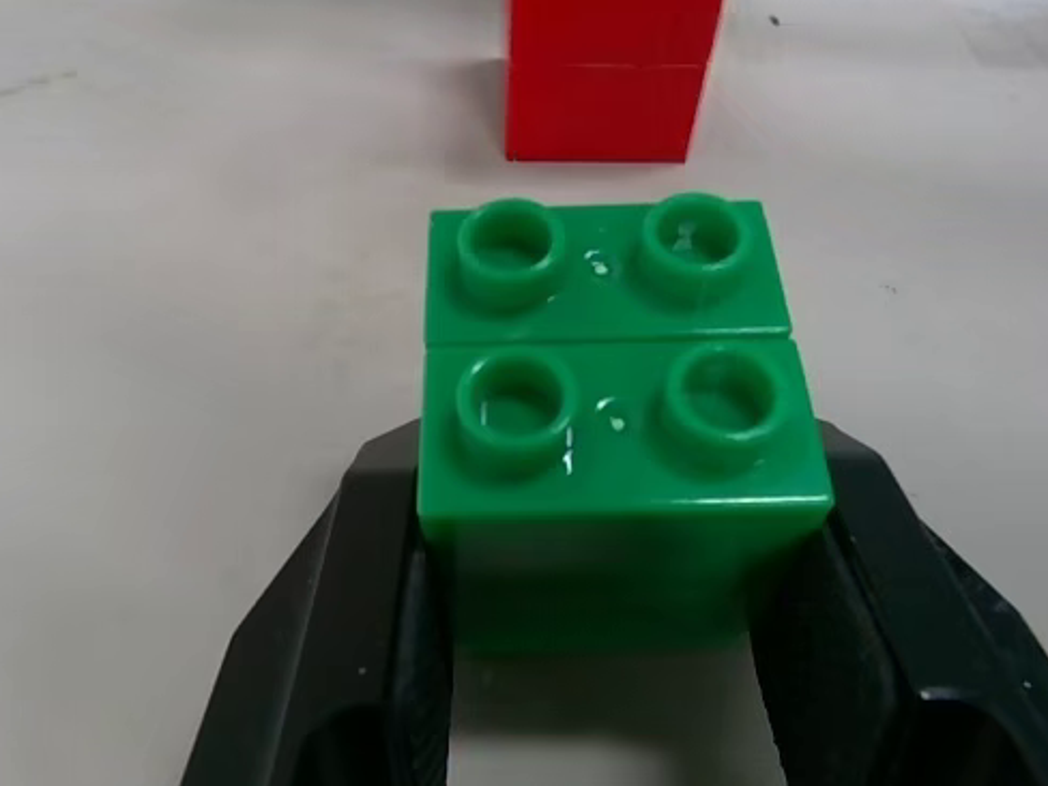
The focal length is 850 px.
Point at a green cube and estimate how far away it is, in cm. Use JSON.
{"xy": [626, 475], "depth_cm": 7.1}
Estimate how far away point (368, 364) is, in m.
0.114
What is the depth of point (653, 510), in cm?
6.9
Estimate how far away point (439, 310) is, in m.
0.082
